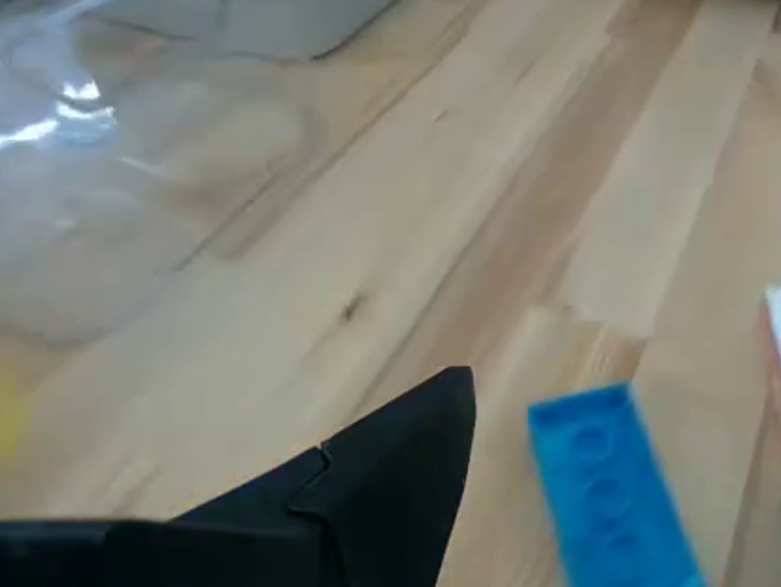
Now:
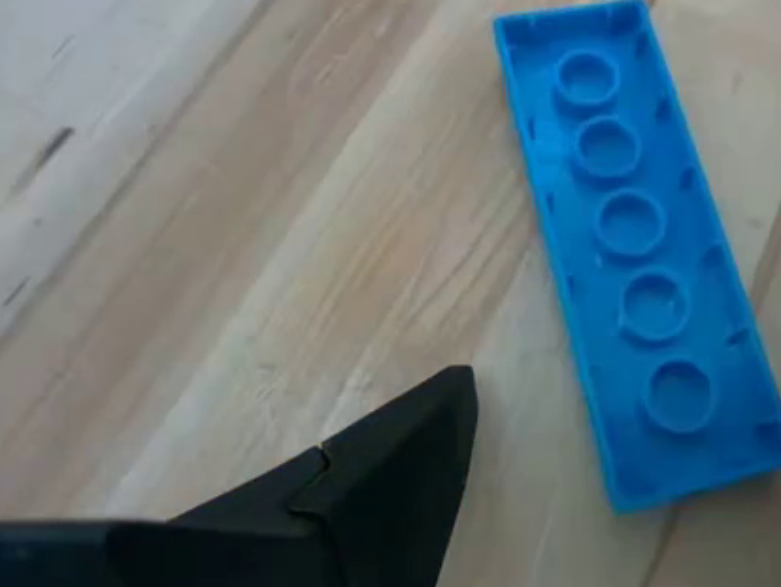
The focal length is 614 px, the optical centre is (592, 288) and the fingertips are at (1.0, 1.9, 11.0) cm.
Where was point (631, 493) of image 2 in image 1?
out of view
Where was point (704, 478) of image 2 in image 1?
out of view
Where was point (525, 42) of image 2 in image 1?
[547, 419]
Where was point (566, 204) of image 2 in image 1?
[580, 542]
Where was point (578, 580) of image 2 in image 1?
out of view
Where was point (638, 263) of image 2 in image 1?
out of view
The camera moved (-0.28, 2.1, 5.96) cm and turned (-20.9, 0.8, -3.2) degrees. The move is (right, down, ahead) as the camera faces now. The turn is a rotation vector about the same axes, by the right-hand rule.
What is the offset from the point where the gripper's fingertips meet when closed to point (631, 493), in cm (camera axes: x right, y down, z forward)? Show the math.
In image 1: out of view, so can't triangulate
Depth by eye ≈ 9.9 cm
Right of the camera = (x - centre x) * depth / focal length = (631 - 592) * 9.9 / 614 = 0.6 cm
Down from the camera = (y - centre y) * depth / focal length = (493 - 288) * 9.9 / 614 = 3.3 cm
From the fingertips = (right, down, depth) - fingertips = (0.6, 3.3, 9.9) - (1.0, 1.9, 11.0) = (-0.4, 1.4, -1.1) cm
Between the fingers? yes
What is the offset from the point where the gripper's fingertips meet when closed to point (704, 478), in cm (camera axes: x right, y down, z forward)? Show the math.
In image 1: out of view, so can't triangulate
Depth by eye ≈ 10.0 cm
Right of the camera = (x - centre x) * depth / focal length = (704 - 592) * 10.0 / 614 = 1.8 cm
Down from the camera = (y - centre y) * depth / focal length = (478 - 288) * 10.0 / 614 = 3.1 cm
From the fingertips = (right, down, depth) - fingertips = (1.8, 3.1, 10.0) - (1.0, 1.9, 11.0) = (0.8, 1.2, -1.0) cm
Between the fingers? yes
